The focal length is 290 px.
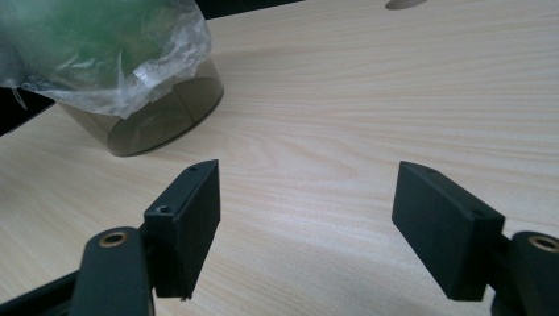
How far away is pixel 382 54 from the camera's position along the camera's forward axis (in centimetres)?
26.3

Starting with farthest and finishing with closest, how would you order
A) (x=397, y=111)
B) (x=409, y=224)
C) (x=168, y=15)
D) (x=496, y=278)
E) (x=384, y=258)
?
(x=168, y=15), (x=397, y=111), (x=384, y=258), (x=409, y=224), (x=496, y=278)

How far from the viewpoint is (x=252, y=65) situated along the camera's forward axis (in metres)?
0.348

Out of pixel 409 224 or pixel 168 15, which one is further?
pixel 168 15

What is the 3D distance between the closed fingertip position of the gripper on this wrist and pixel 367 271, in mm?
54

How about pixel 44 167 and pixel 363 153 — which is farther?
pixel 44 167

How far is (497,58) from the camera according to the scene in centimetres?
20.4

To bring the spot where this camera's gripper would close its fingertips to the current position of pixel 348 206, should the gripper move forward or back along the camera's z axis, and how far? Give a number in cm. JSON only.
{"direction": "forward", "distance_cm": 4.1}

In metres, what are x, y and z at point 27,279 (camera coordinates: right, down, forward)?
(-0.172, 0.083, 0.194)

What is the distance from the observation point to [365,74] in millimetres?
247

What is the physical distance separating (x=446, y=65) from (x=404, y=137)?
88mm

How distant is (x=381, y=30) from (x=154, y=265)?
0.315m

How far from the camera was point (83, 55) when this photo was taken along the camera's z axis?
7.99 inches

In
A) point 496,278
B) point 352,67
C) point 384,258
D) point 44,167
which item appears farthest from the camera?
point 44,167

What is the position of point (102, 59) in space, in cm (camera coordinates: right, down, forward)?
(-12.9, -7.2, 20.8)

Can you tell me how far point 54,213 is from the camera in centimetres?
24.6

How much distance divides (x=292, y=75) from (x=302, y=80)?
2.1cm

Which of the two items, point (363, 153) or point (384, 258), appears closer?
point (384, 258)

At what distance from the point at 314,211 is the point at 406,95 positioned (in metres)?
0.116

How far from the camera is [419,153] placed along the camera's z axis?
0.164m

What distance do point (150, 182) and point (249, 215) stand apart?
107mm

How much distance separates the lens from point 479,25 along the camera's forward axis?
0.807 feet

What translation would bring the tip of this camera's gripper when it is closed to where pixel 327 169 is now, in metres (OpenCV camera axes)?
(0.021, 0.001, 0.067)

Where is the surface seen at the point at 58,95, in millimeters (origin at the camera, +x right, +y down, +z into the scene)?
(-168, -48, 216)

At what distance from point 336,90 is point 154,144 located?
172mm

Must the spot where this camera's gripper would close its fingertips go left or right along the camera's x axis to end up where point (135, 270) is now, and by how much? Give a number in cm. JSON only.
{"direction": "left", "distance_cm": 3.5}

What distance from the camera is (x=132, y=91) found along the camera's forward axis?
0.727 feet
